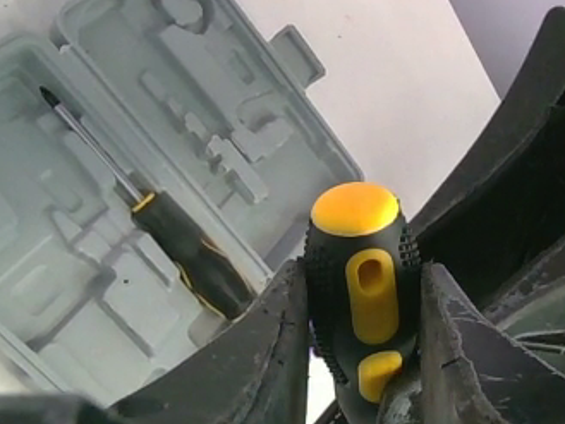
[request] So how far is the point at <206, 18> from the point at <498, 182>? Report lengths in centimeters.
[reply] 30.4 cm.
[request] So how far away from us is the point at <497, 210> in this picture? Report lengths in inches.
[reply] 7.1 in.
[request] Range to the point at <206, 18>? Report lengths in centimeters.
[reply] 43.6 cm.
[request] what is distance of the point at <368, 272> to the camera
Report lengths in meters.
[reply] 0.134 m.
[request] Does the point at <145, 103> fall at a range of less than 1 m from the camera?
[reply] Yep.
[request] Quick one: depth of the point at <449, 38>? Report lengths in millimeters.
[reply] 656 mm.
